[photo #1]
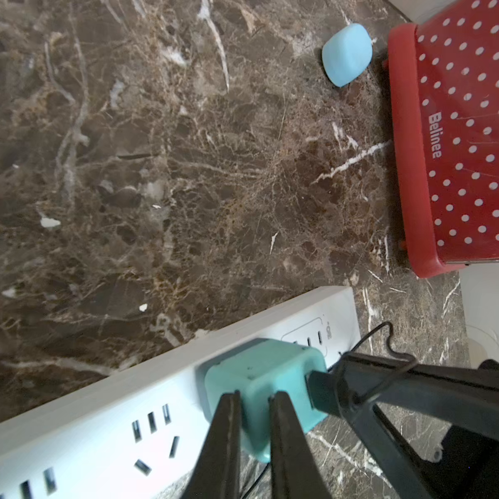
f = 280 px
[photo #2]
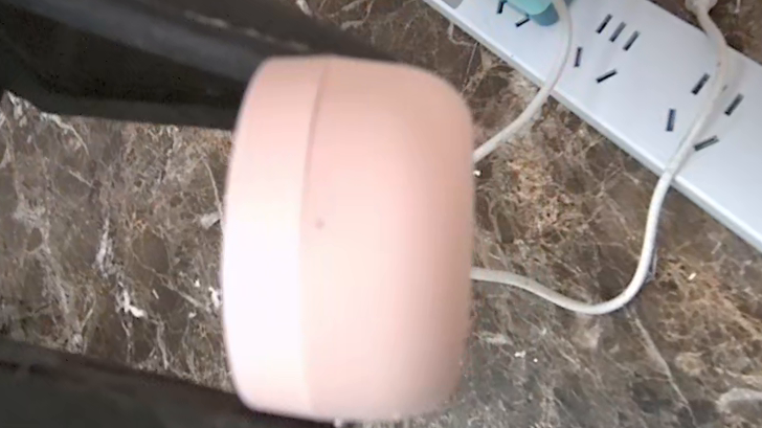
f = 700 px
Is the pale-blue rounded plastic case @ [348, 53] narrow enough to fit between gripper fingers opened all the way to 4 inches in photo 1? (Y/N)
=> Y
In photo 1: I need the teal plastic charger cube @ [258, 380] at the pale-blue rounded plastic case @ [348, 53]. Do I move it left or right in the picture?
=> right
